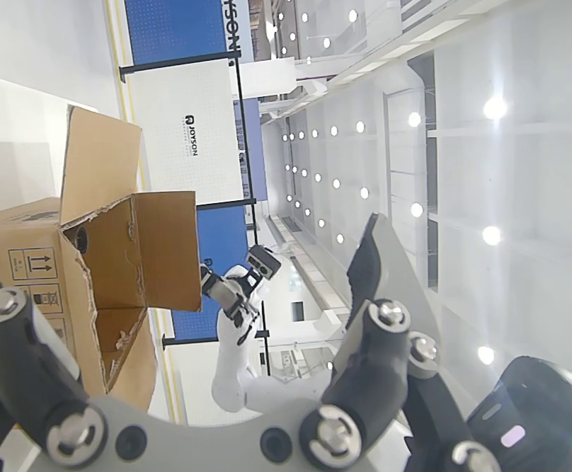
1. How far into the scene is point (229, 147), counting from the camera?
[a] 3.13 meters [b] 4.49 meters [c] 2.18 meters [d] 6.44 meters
a
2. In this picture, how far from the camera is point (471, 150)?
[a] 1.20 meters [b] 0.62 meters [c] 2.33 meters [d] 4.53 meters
d
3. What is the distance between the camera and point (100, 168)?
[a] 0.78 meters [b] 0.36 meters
b
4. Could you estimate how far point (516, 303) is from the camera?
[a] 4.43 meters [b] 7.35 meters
a
